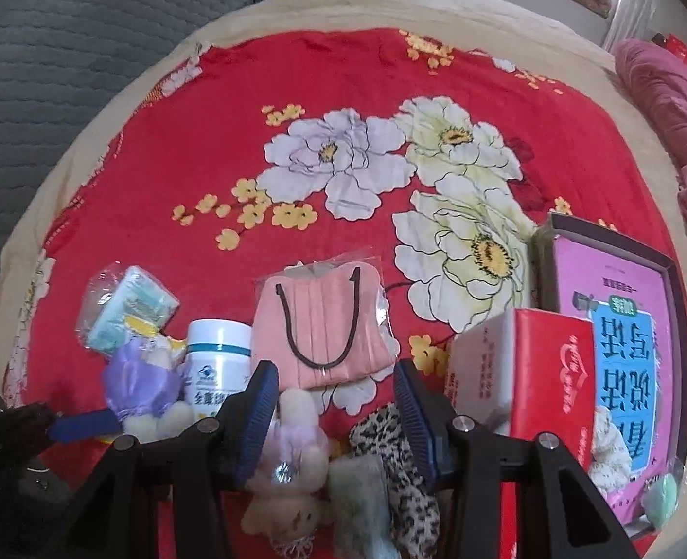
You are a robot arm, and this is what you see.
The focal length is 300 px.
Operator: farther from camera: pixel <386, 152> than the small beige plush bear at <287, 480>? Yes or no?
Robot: Yes.
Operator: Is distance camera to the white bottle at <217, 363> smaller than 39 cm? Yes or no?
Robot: Yes.
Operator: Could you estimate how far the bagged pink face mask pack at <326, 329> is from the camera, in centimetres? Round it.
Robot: I'd estimate 19 cm.
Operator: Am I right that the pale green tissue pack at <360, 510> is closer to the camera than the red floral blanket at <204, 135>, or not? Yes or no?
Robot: Yes.
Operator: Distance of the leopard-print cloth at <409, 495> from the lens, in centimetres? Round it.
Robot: About 13 cm from the camera.
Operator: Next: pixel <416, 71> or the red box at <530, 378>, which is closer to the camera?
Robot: The red box at <530, 378> is closer to the camera.
